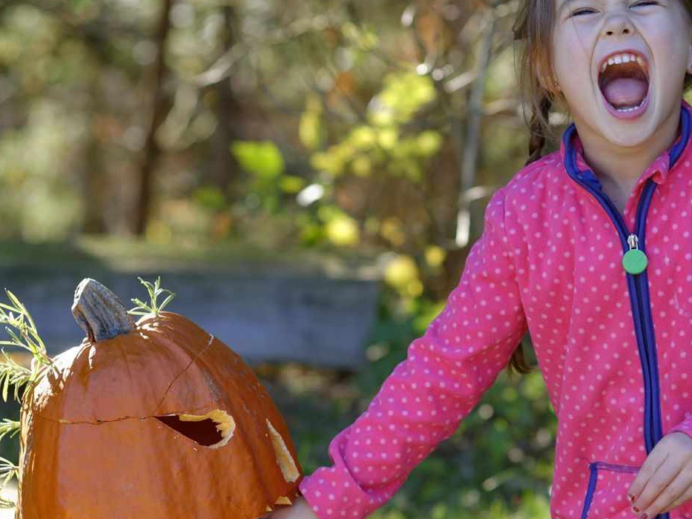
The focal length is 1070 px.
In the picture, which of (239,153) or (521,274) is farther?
(239,153)

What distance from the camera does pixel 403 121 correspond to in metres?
4.24

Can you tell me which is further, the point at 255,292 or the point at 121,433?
the point at 255,292

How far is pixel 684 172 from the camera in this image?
2085 millimetres

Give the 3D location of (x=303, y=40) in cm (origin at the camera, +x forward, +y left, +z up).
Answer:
(529, 21, 109)

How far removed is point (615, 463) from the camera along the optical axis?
2.07m

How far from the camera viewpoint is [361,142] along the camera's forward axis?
4443 mm

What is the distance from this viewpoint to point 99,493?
2.07 m

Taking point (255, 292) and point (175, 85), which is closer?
point (255, 292)

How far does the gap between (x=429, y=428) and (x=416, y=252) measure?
114 inches

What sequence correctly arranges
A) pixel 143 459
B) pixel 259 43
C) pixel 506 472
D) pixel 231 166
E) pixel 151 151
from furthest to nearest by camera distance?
pixel 231 166 > pixel 151 151 > pixel 259 43 > pixel 506 472 > pixel 143 459

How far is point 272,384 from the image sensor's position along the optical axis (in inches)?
200

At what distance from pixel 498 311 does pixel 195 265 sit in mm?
2588

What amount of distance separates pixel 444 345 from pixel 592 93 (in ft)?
1.95

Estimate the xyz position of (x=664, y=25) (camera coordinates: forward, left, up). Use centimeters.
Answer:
(203, -62, 46)

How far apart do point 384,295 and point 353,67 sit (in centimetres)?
140

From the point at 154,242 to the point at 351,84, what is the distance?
6.01ft

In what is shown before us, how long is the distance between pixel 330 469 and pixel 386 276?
8.39 ft

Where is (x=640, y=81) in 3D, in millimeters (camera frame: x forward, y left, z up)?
(2096, -592, 359)

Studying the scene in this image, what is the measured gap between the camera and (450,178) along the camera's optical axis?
5791mm

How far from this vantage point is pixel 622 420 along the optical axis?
6.80 feet

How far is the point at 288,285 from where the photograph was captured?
174 inches

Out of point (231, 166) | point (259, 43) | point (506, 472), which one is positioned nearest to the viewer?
point (506, 472)
